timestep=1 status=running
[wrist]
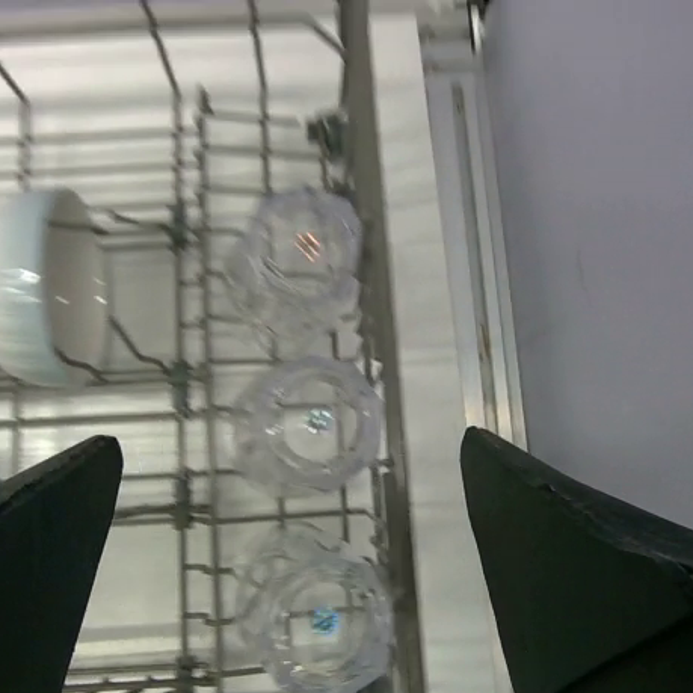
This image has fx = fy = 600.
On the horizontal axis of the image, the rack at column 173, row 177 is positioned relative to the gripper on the left.
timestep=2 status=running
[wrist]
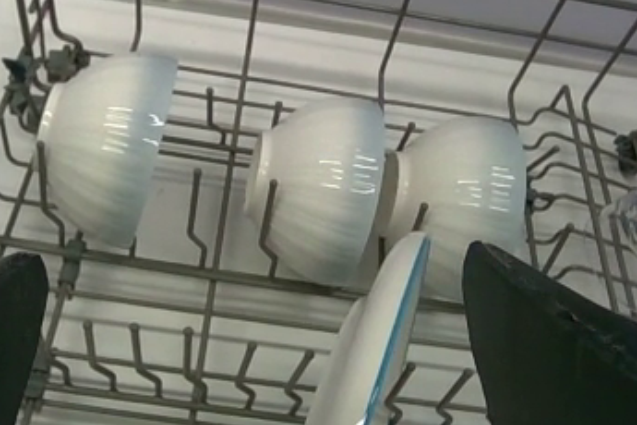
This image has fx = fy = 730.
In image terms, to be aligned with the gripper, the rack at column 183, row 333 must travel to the right.
